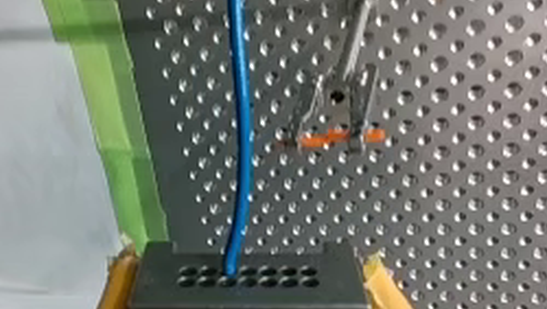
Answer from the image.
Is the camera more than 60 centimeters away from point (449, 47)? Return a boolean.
false
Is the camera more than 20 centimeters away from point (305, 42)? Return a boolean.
true
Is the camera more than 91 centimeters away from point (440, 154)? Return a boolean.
false
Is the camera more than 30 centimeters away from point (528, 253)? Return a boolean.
true
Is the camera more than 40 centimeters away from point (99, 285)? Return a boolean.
true
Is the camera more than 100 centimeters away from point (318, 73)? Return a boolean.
false
